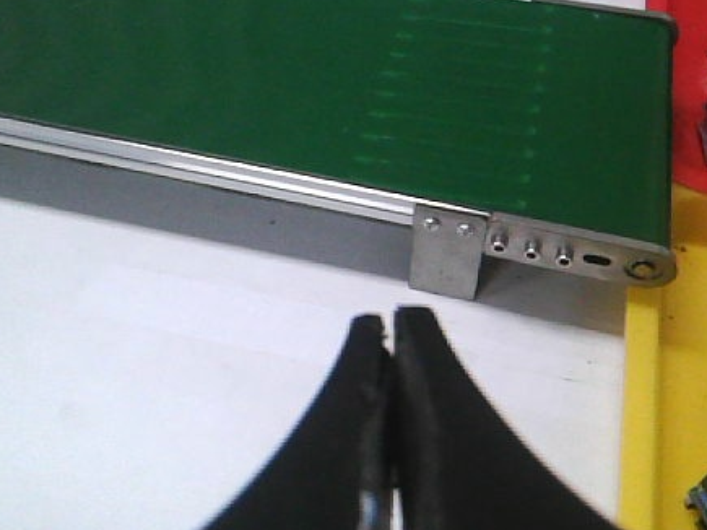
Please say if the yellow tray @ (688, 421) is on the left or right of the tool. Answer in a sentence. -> The lateral correction needed for the yellow tray is to the right.
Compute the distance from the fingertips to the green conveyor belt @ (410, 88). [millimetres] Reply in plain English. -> Distance from the fingertips to the green conveyor belt: 287 mm.
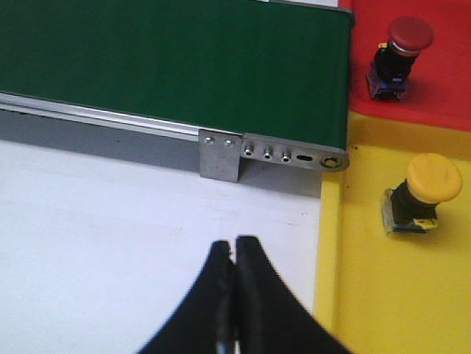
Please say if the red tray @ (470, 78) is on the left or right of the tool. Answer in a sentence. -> The lateral correction needed for the red tray @ (470, 78) is to the right.
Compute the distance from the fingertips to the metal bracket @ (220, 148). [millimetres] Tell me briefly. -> Distance from the fingertips to the metal bracket @ (220, 148): 242 mm.
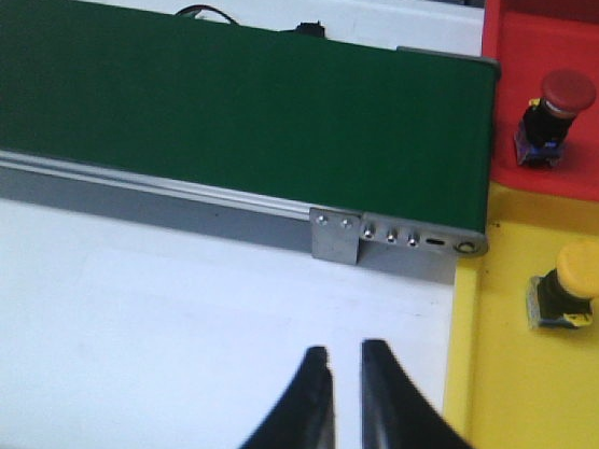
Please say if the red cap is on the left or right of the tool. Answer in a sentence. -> The lateral correction needed for the red cap is to the right.
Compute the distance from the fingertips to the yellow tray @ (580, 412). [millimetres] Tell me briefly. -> Distance from the fingertips to the yellow tray: 281 mm.
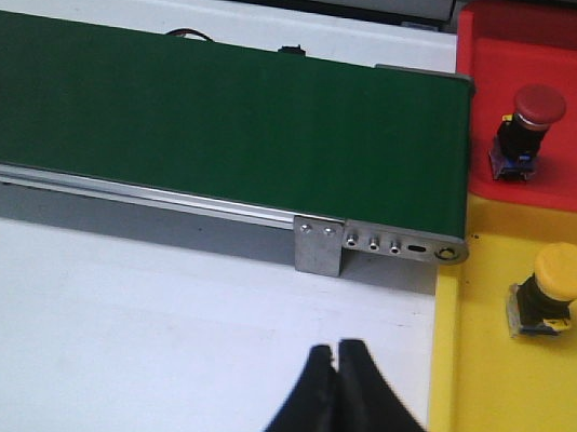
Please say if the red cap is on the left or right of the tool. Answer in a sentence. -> The lateral correction needed for the red cap is to the right.
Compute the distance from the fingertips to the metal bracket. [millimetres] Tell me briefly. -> Distance from the fingertips to the metal bracket: 240 mm.
